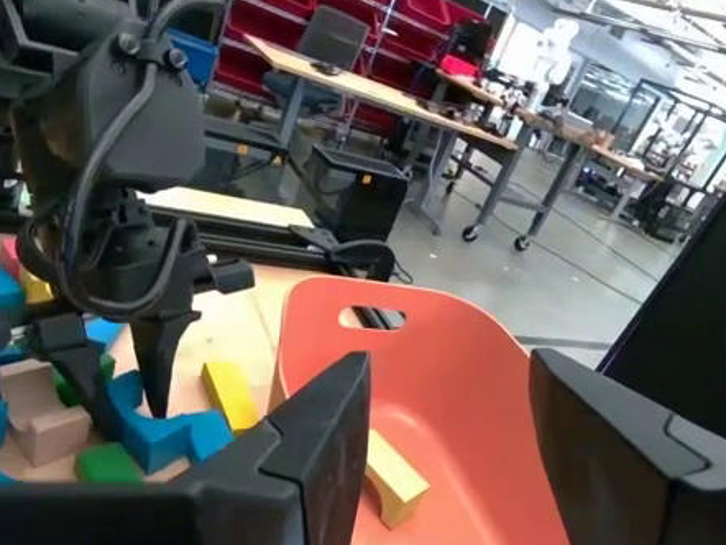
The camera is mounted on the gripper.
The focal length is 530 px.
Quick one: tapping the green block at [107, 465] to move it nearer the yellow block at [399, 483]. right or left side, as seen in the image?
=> left
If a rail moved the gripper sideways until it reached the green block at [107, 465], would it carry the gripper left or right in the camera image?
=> left
